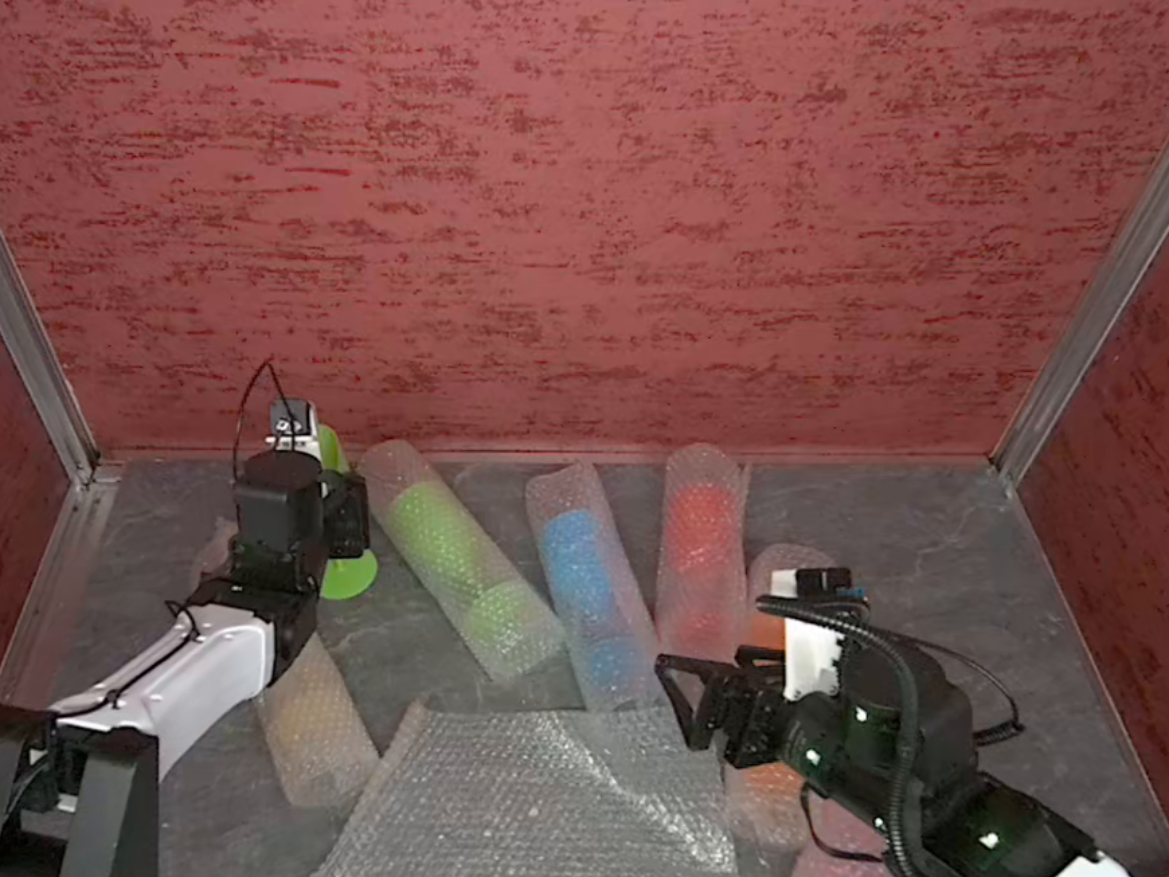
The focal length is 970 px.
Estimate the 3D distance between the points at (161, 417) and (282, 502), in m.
0.60
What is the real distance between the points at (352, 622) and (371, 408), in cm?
28.5
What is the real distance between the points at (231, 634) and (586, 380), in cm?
64.5
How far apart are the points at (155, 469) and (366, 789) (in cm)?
55.5
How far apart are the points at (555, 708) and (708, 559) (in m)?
0.23
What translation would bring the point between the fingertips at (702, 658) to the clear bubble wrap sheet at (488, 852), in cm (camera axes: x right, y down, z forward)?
-17.1, 19.5, 13.7
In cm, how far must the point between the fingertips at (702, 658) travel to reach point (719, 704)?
9.9
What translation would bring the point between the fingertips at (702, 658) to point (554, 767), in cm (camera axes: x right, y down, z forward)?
-10.7, 12.8, 19.0
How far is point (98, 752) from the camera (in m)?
0.49
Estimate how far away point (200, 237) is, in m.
1.01
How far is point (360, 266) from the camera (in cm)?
104.0
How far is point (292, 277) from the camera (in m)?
1.05
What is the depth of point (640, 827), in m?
0.93
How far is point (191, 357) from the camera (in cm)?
114.7
